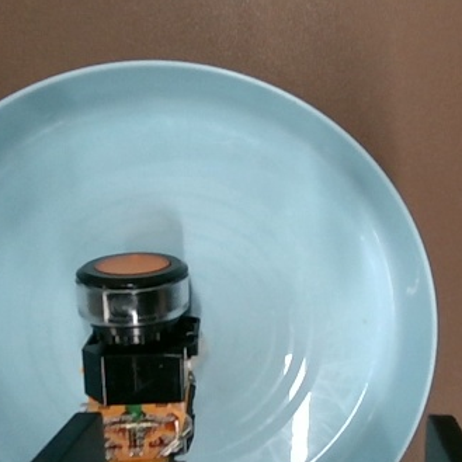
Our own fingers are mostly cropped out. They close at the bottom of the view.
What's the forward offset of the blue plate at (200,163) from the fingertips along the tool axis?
3.0 centimeters
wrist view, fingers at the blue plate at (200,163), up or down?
up
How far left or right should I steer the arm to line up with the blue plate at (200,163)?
left: 2.4 centimeters
